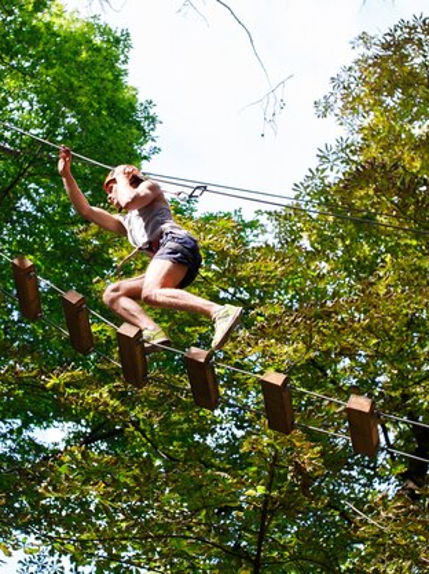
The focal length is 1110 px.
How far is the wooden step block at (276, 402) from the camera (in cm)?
499.6
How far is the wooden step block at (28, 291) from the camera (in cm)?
549.2
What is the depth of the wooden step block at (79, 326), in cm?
539.1
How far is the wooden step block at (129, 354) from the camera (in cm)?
514.6
